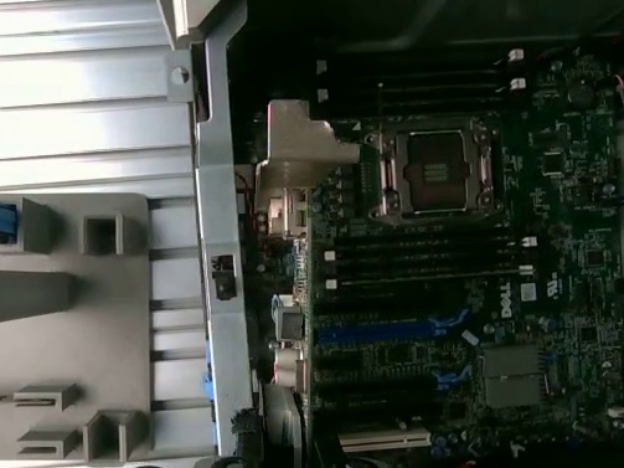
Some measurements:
Prompt: Pushed sideways the short way to the frame's border, which border does the CPU socket hit, left or right?
Response: right

Prompt: With pixel x increasing to the right, is the image centre's x minus the CPU socket's x-coordinate negative or positive?
Response: negative

